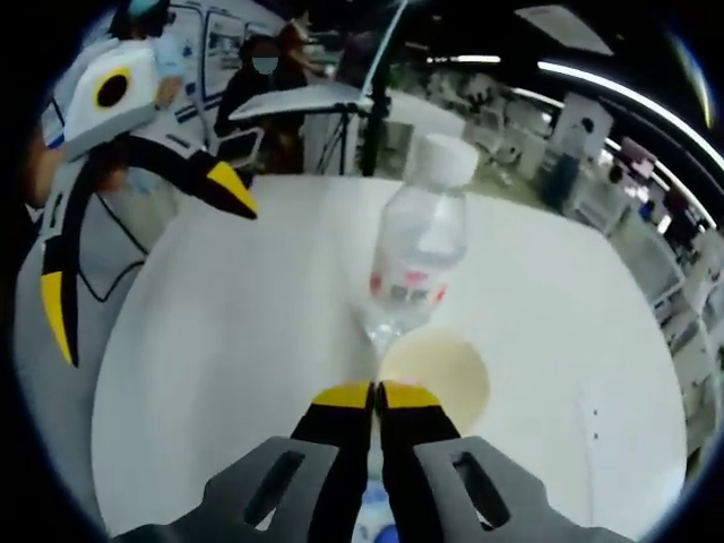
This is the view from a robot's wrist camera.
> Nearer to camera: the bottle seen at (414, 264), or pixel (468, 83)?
the bottle seen at (414, 264)
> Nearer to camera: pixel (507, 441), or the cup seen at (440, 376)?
the cup seen at (440, 376)
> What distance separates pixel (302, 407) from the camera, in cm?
16.8 centimetres
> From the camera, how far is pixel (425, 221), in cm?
12.0 centimetres
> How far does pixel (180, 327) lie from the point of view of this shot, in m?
0.189 metres
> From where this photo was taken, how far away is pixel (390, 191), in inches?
16.4 inches
